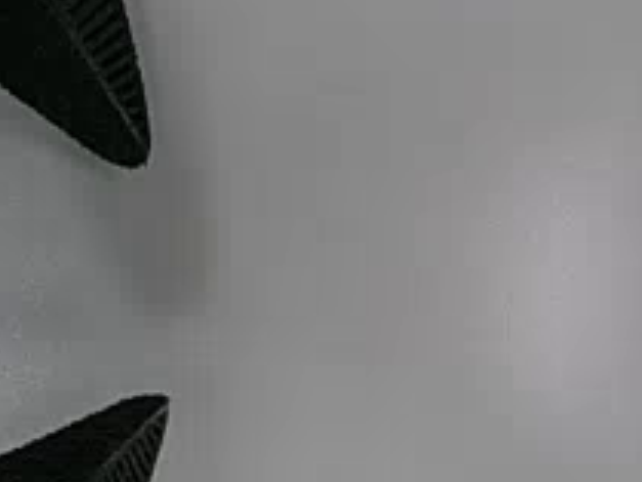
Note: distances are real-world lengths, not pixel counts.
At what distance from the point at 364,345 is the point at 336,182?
0.066 metres

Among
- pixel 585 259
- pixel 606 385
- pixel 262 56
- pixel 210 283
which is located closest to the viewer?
pixel 262 56

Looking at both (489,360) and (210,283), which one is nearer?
(210,283)

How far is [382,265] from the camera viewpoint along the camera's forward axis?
228mm

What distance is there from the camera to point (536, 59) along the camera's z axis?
0.207 metres

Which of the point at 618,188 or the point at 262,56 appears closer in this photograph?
the point at 262,56

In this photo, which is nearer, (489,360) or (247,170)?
(247,170)

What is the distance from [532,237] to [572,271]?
27mm

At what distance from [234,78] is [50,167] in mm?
55

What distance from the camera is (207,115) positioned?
19.3cm

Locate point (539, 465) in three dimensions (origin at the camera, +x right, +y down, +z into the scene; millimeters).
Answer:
(102, 105, 299)

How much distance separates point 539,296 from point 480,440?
7.3 centimetres

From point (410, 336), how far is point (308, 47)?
0.367 feet

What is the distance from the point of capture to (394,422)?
263mm

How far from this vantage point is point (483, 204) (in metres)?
0.227

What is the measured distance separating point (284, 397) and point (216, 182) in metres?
0.086

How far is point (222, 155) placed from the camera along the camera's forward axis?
0.199m

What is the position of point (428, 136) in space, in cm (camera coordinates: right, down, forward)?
(3.5, -3.3, 21.1)

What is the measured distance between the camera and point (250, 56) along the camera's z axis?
0.618 feet

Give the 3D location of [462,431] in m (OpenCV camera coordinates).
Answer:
(0.060, 0.081, 0.275)

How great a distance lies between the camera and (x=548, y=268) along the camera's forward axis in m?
0.247

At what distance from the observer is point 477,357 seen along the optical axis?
0.259 m

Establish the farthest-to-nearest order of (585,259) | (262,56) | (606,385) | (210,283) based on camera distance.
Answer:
1. (606,385)
2. (585,259)
3. (210,283)
4. (262,56)
